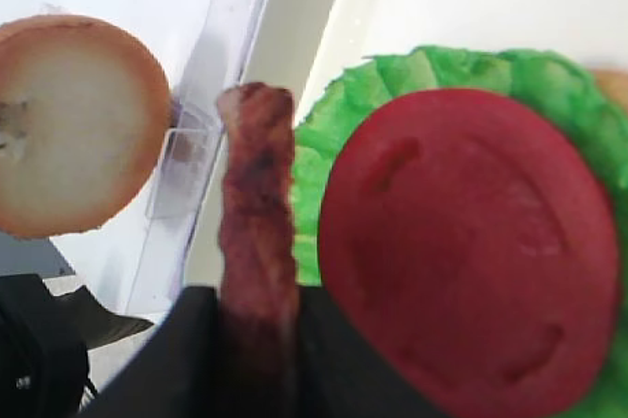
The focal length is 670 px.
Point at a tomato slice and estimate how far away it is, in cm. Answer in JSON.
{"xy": [468, 254], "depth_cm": 16.2}
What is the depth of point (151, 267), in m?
0.312
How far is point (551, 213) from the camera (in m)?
0.146
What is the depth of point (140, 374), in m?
0.086
